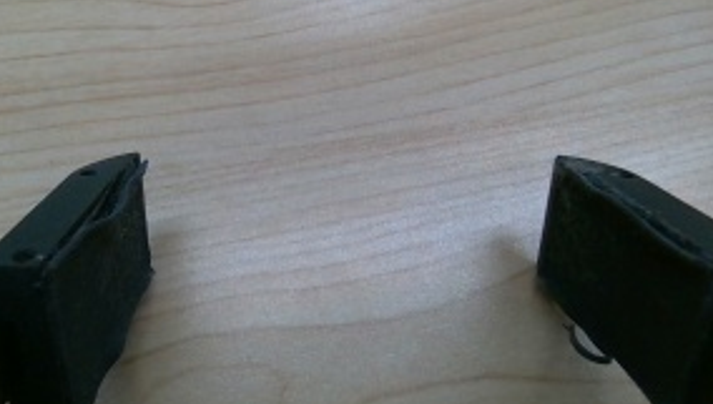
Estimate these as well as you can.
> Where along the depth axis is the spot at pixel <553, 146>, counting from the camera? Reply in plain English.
It's roughly 12.4cm from the lens.
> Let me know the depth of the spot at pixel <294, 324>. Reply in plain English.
Looks like 10.3cm.
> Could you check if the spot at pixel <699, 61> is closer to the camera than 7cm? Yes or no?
no
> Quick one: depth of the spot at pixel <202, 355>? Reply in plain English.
Approximately 9.8cm.
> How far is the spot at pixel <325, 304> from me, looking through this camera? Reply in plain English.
10.5cm, roughly.
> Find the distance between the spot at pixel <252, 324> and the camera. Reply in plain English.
Maybe 10.2cm.
